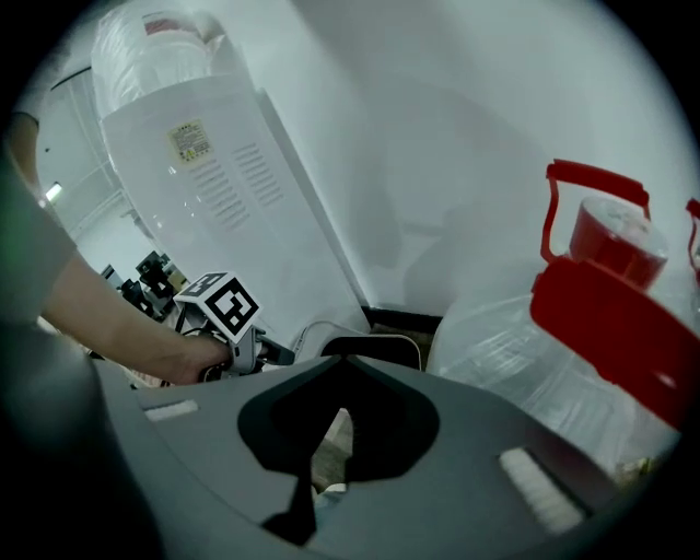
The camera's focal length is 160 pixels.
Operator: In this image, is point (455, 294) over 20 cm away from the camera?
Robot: Yes.
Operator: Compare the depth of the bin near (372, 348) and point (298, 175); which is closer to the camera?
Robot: Point (298, 175) is closer.
